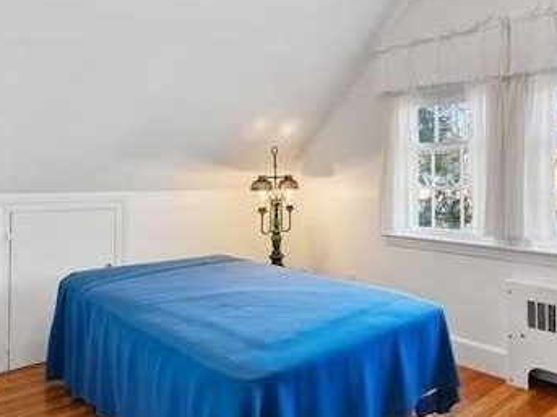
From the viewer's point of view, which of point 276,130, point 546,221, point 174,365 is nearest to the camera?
point 174,365

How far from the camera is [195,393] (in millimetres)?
1810

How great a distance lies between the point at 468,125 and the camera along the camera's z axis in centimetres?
300

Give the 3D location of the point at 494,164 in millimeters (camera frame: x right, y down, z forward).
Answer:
(1270, -255, 2719)

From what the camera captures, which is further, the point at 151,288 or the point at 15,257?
the point at 15,257

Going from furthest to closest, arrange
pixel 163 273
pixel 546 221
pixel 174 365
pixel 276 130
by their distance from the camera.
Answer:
1. pixel 276 130
2. pixel 163 273
3. pixel 546 221
4. pixel 174 365

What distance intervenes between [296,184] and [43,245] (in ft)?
5.78

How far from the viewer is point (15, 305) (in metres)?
3.44

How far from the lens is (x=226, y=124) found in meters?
3.67

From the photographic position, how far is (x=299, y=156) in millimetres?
4386

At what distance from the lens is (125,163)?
3.58m

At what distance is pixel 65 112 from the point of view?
119 inches

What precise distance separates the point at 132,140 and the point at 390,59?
71.4 inches

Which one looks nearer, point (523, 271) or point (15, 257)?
point (523, 271)

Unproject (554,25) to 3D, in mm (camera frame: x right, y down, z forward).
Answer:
(1466, -978, 2353)

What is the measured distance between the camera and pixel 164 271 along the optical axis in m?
3.12

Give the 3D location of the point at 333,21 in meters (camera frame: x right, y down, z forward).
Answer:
(0.37, -1.26, 3.22)

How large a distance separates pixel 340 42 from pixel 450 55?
84cm

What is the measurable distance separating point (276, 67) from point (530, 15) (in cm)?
166

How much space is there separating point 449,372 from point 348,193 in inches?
72.8

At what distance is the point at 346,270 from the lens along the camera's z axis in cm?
394

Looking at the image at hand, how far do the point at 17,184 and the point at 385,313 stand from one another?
7.93 feet

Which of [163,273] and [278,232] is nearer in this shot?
[163,273]
